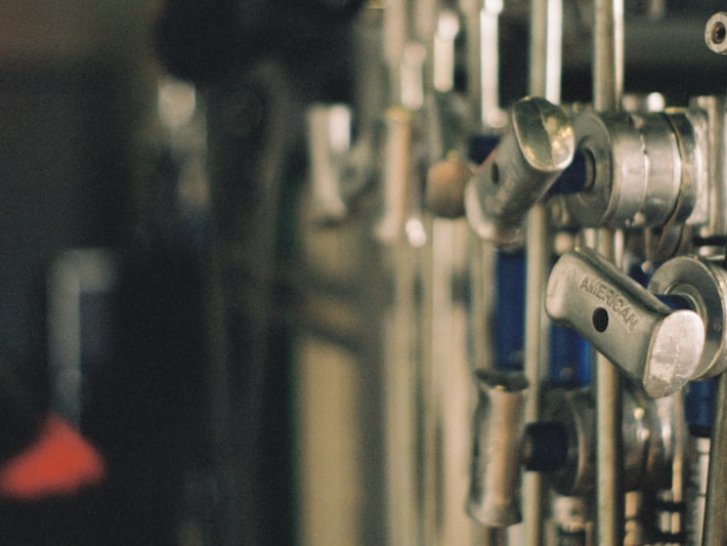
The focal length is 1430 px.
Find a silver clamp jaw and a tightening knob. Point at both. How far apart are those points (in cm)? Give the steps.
Silver clamp jaw: pixel (676, 329), depth ≈ 66.1 cm
Tightening knob: pixel (625, 323), depth ≈ 67.6 cm
Offset across the image ≈ 2.1 cm
Depth offset = 67.6 - 66.1 = 1.5 cm
Straight-line distance = sqrt(offset across the image^2 + depth offset^2) = sqrt(2.1^2 + 1.5^2) = 2.6 cm
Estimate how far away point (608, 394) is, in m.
0.778
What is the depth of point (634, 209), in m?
0.749
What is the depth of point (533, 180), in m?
0.740
